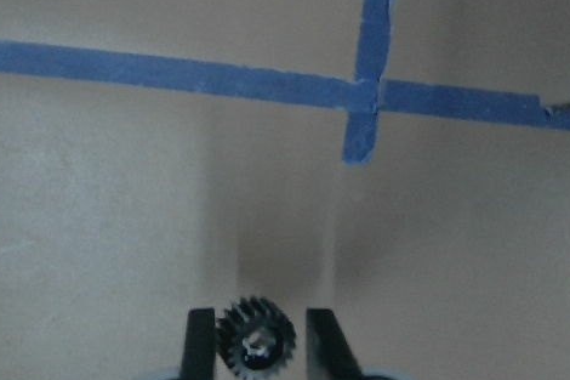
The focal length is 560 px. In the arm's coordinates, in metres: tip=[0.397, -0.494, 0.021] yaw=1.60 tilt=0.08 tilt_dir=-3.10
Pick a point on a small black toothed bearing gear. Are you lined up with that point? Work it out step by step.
Small black toothed bearing gear: at (255, 341)
Spot straight below the gripper: (258, 335)
Offset right in the picture ≈ -0.001 m
Offset up in the picture ≈ -0.002 m
Picture right, in the arm's axes = (cos(yaw), sin(yaw)) = (cos(1.60), sin(1.60)) = (-0.029, 1.000)
Picture up, in the arm's axes = (-sin(yaw), cos(yaw)) = (-1.000, -0.029)
Move = offset right · picture right + offset up · picture up = -0.001 · (-0.029, 1.000) + (-0.002) · (-1.000, -0.029) = (0.002, -0.001) m
Goal = tip + move = (0.397, -0.494) + (0.002, -0.001) = (0.399, -0.495) m
Distance to move = √(0.002² + (-0.001)²) = 0.002 m
Lined up (within 0.02 m)? 0.002 < 0.02, so yes
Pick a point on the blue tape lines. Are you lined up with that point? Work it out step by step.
Blue tape lines: at (368, 92)
Spot straight below the gripper: (258, 335)
Offset right in the picture ≈ 0.037 m
Offset up in the picture ≈ 0.072 m
Picture right, in the arm's axes = (cos(yaw), sin(yaw)) = (cos(1.60), sin(1.60)) = (-0.029, 1.000)
Picture up, in the arm's axes = (-sin(yaw), cos(yaw)) = (-1.000, -0.029)
Move = offset right · picture right + offset up · picture up = 0.037 · (-0.029, 1.000) + 0.072 · (-1.000, -0.029) = (-0.073, 0.035) m
Goal = tip + move = (0.397, -0.494) + (-0.073, 0.035) = (0.324, -0.459) m
Distance to move = √((-0.073)² + 0.035²) = 0.081 m
Lined up (within 0.02 m)? 0.081 ≥ 0.02, so no
